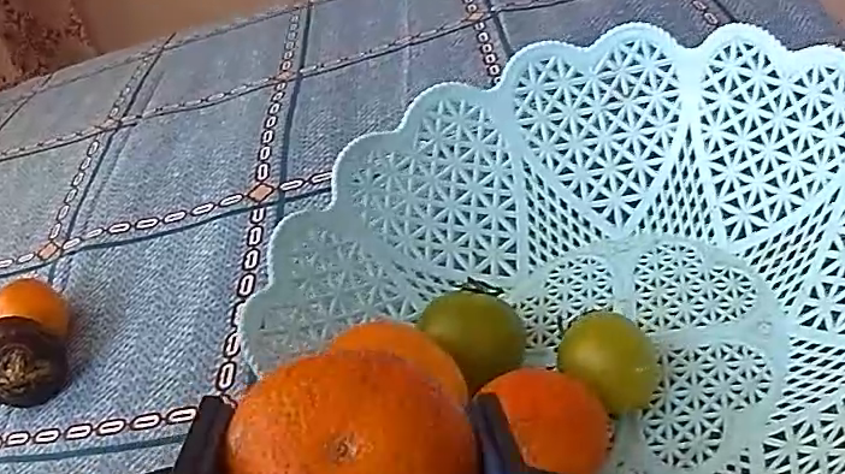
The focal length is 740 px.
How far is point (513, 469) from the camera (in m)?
0.096
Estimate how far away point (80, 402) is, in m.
0.291
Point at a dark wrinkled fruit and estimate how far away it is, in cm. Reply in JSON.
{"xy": [18, 357], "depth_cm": 28.2}
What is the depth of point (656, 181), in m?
0.262
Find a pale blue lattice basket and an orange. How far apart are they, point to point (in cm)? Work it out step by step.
Pale blue lattice basket: at (793, 232), depth ≈ 21.7 cm
Orange: at (346, 455), depth ≈ 9.9 cm
Difference in the image plane ≈ 15.2 cm
Depth difference = 21.7 − 9.9 = 11.8 cm
Straight-line distance = √(difference in the image plane² + depth difference²) = √(15.2² + 11.8²) = 19.2 cm
